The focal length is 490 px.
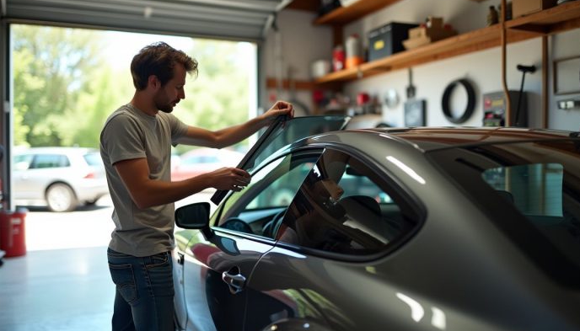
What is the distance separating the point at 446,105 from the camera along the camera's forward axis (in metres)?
5.00

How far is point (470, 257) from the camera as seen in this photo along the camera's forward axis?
3.01 feet

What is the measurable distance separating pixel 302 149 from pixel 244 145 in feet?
47.1

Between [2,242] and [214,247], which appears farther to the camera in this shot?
[2,242]

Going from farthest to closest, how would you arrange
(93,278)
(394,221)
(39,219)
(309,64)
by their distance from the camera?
(39,219) → (309,64) → (93,278) → (394,221)

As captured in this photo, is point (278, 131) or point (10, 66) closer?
point (278, 131)

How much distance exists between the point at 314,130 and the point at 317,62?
197 centimetres

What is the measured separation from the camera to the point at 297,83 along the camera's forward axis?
6839mm

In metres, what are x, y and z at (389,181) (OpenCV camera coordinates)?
(0.23, 0.04, 1.14)

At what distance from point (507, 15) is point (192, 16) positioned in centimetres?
362

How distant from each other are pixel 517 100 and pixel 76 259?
4.77 meters

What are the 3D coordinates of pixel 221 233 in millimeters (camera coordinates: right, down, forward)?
(-271, 269, 1916)

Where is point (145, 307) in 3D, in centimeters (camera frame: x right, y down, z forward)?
(-50, 50, 168)

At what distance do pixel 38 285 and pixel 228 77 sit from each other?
19.0m

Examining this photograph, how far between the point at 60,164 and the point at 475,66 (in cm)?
710

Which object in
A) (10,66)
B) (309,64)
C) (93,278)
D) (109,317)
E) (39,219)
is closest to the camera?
(109,317)

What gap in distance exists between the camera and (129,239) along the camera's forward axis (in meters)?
1.70

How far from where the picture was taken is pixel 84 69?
1977cm

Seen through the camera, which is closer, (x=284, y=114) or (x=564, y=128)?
(x=284, y=114)

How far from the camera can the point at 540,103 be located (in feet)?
13.3

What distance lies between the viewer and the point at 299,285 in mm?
1226

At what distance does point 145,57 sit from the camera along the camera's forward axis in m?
1.74

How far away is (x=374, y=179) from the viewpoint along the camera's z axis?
1214 millimetres
